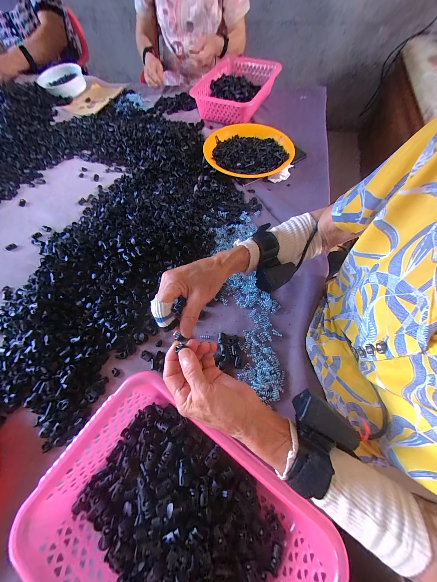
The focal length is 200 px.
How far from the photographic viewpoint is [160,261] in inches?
16.45

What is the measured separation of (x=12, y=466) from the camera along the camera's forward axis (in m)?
0.30

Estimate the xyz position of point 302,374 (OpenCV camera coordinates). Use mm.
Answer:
(141, 139, 342)

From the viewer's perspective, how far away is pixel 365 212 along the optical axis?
0.25 m

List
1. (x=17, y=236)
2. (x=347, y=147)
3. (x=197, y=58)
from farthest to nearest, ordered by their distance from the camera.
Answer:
(x=347, y=147)
(x=197, y=58)
(x=17, y=236)

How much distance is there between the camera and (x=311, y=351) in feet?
1.10

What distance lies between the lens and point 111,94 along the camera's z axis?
75.9 centimetres

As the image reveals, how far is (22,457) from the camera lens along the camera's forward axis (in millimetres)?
311

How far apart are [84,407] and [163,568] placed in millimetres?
220

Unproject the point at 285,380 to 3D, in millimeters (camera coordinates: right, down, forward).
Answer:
(112, 149, 340)

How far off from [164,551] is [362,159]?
2022 millimetres

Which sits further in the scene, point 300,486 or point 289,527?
point 289,527

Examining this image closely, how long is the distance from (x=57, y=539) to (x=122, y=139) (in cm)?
83.3

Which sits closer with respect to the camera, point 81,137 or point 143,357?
point 143,357

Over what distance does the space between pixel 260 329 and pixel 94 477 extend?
0.33m

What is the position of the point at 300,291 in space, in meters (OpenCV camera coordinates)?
(0.165, 0.001, 0.411)

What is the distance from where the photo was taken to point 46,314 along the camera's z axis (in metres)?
0.37

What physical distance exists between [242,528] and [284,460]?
13.5 centimetres

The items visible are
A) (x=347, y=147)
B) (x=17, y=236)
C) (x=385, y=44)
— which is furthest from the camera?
(x=347, y=147)

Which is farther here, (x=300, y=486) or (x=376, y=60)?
(x=376, y=60)

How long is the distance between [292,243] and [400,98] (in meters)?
1.74

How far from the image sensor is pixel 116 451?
29.7 centimetres

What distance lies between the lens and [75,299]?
39.8cm
